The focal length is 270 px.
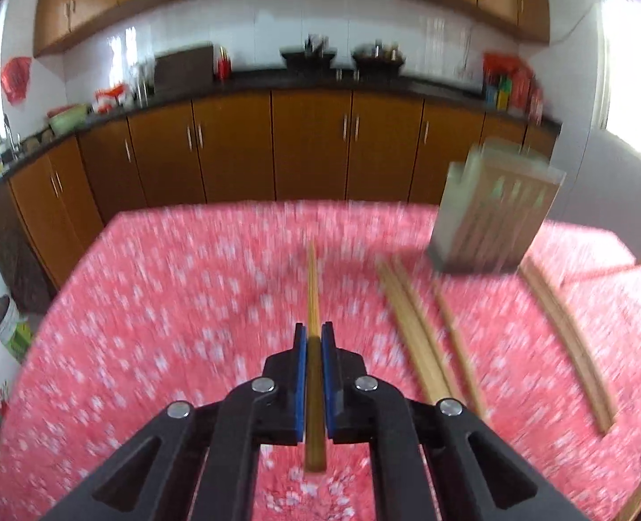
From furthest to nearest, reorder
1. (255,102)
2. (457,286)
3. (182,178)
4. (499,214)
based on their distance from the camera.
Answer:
(182,178) → (255,102) → (457,286) → (499,214)

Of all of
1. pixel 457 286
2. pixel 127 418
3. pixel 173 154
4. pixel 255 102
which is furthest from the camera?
pixel 173 154

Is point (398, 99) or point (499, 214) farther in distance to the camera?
point (398, 99)

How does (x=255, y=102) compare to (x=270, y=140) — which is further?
(x=270, y=140)

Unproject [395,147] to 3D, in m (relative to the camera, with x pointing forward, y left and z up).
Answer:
(1.301, -0.391, 0.585)

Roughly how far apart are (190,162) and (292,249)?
3.940 feet

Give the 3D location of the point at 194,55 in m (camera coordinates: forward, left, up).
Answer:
(1.219, 0.774, 1.290)

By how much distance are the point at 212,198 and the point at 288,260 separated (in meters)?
1.250

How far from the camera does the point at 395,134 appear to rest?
1256 millimetres

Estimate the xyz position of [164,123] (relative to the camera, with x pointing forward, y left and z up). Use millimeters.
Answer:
(1057, 756, 674)

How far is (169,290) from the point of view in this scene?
250mm

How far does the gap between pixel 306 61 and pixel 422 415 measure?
1507 millimetres

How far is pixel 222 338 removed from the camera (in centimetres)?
21.3

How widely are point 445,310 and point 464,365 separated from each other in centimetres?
6.3

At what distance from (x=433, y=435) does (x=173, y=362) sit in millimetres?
200

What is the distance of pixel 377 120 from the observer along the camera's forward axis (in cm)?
119.8

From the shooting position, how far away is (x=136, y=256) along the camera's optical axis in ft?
0.939

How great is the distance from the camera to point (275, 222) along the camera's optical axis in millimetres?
350

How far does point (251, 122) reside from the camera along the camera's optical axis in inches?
44.88

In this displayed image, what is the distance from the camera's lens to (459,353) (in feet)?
0.673

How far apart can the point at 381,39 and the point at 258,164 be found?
3.953 ft

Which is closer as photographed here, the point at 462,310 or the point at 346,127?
the point at 462,310

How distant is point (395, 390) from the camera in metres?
0.074
